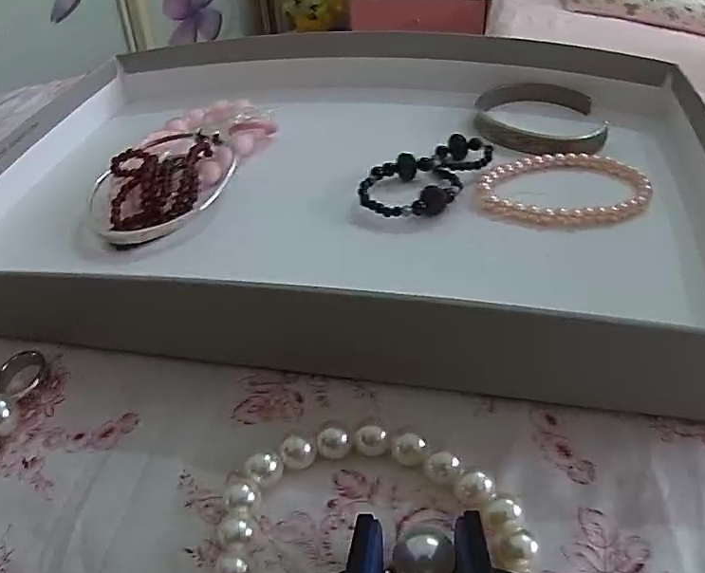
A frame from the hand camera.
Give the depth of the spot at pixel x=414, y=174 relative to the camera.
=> 22.6 cm
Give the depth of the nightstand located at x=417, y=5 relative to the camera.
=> 172.1 cm
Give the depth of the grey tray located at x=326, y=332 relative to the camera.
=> 14.3 cm
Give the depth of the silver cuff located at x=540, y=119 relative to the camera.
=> 26.4 cm
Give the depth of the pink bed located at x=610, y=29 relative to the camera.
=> 131.9 cm
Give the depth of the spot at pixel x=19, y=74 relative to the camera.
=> 108.3 cm
